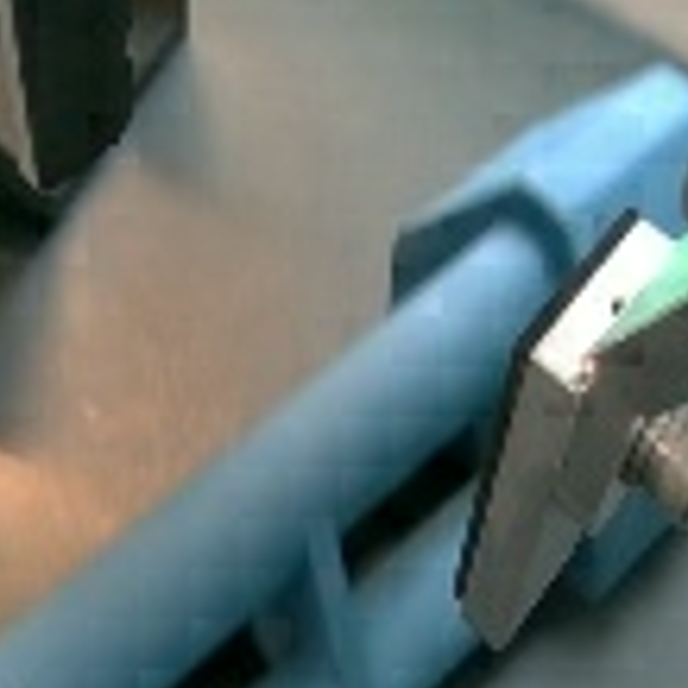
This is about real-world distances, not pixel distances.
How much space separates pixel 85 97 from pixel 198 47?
0.138m

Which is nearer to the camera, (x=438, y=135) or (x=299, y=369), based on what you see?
(x=299, y=369)

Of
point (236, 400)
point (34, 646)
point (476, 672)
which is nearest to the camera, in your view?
point (34, 646)

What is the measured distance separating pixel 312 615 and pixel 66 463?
0.250 feet

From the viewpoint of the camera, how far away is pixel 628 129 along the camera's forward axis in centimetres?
18.7

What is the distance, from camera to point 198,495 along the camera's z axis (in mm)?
147

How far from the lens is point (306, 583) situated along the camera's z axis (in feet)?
0.509

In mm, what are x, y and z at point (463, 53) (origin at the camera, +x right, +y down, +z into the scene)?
(35, -64, 313)

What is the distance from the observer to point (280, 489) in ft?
0.489

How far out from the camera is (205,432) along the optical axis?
218mm

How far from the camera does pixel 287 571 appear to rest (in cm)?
15.1

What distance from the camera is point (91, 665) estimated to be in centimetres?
13.3

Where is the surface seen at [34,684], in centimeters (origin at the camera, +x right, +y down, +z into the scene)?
(-4.3, 3.5, 12.9)

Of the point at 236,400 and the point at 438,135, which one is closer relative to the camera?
the point at 236,400

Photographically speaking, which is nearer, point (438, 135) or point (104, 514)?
point (104, 514)

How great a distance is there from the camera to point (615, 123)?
18.8cm

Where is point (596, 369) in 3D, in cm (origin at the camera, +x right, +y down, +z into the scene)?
(2.7, 0.2, 11.1)

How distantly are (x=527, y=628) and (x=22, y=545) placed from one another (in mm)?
103

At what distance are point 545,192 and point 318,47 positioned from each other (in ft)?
0.481

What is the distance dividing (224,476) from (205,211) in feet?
0.394

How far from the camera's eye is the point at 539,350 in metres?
0.115

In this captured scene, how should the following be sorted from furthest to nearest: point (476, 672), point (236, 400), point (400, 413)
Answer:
point (236, 400) → point (476, 672) → point (400, 413)

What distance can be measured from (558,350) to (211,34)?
0.705 feet
